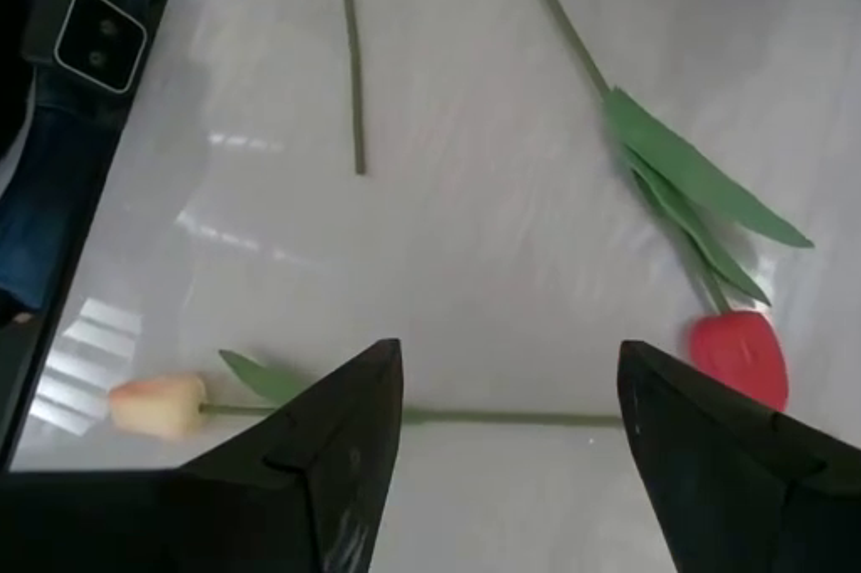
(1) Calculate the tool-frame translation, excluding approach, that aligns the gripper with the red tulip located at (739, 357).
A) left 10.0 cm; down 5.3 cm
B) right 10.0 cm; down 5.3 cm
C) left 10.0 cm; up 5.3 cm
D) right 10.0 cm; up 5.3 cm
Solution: B
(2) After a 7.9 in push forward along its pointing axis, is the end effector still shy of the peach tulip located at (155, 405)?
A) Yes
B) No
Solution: B
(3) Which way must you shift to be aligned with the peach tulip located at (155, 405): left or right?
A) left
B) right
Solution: A
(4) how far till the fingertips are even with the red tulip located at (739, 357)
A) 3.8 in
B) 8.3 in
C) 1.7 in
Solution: A
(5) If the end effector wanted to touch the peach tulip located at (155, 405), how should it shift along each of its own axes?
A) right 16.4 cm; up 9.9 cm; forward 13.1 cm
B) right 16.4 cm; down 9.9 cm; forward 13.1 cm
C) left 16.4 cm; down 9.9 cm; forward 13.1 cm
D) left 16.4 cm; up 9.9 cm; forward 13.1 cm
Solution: C
